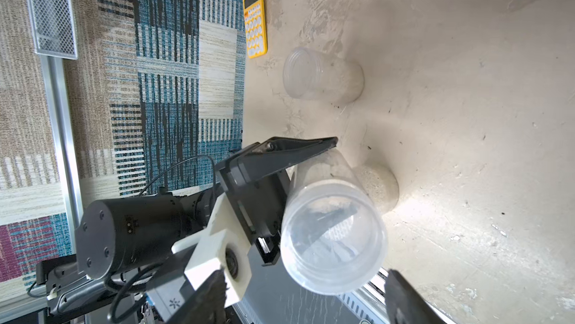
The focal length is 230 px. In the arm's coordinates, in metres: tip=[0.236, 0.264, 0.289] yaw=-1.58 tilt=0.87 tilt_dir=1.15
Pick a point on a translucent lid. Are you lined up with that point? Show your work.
Translucent lid: at (333, 236)
Spot straight below the gripper: (351, 256)
Gap right in the picture ~ -0.008 m
Gap up in the picture ~ 0.009 m
Picture right, in the arm's axes = (cos(yaw), sin(yaw)) = (cos(-1.58), sin(-1.58)) = (-0.009, -1.000)
Picture up, in the arm's axes = (-sin(yaw), cos(yaw)) = (1.000, -0.009)
Move = gap right * picture right + gap up * picture up = -0.008 * (-0.009, -1.000) + 0.009 * (1.000, -0.009) = (0.009, 0.008) m
New position = tip + move = (0.236, 0.264) + (0.009, 0.008) = (0.245, 0.272) m
Length of the move = sqrt(0.009**2 + 0.008**2) = 0.012 m
Lined up (within 0.02 m)? 0.012 < 0.02, so yes
